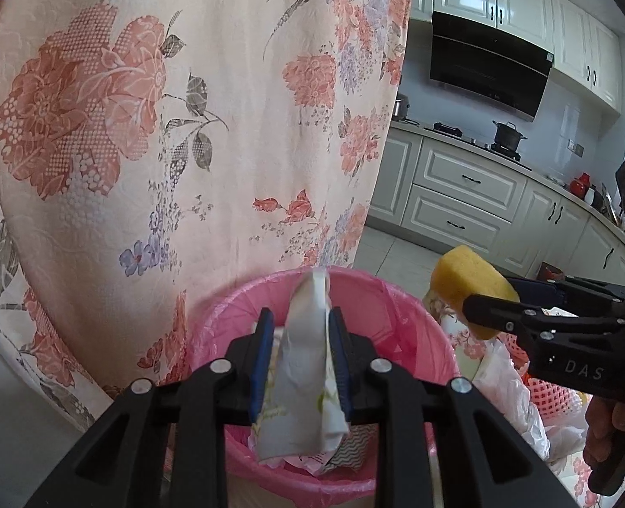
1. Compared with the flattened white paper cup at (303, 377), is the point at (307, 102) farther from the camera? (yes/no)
Yes.
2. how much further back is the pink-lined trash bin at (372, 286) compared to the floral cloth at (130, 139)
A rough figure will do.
About 199 millimeters.
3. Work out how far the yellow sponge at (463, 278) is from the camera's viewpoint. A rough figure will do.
That's 150 millimeters.
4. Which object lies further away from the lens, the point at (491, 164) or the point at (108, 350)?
The more distant is the point at (491, 164).
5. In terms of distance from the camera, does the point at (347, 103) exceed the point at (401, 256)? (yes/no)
No.
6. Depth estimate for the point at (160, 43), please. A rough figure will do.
The camera is 89 millimeters from the point at (160, 43).
